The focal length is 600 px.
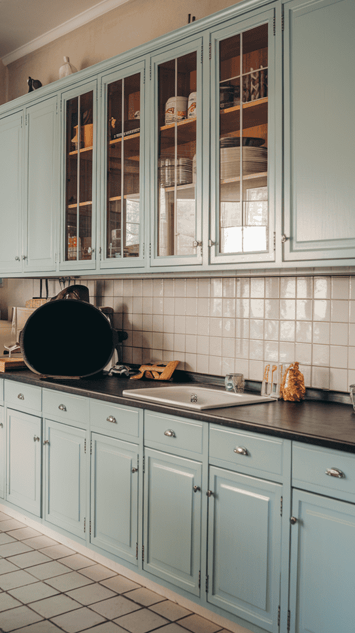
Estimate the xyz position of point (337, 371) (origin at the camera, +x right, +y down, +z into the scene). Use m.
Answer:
(0.69, 0.24, 2.61)

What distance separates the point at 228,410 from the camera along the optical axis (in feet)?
7.84

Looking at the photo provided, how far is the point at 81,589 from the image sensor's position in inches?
106

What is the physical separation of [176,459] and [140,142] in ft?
5.35

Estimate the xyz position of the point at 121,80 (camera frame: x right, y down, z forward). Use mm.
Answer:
(-305, -1280, 3246)

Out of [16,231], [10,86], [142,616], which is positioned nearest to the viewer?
[142,616]

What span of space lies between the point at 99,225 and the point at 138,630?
2.03 metres

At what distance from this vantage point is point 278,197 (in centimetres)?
243

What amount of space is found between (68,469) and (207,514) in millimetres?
1012

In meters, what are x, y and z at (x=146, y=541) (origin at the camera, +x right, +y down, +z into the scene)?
(-0.14, 0.99, 2.65)

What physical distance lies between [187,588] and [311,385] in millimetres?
1011

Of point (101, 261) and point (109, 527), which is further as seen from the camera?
point (101, 261)

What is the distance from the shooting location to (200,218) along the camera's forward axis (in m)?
2.76

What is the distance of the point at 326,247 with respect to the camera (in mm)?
2279

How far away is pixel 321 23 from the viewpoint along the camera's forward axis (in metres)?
2.30

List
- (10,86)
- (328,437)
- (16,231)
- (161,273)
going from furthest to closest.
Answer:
(10,86)
(16,231)
(161,273)
(328,437)

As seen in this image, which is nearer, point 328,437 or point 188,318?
point 328,437

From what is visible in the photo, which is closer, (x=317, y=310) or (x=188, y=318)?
(x=317, y=310)

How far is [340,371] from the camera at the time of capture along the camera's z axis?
2.59m

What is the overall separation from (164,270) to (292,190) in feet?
2.69

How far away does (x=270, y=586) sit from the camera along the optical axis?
213cm

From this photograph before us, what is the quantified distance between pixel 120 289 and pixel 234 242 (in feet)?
4.31

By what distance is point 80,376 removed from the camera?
3298 millimetres
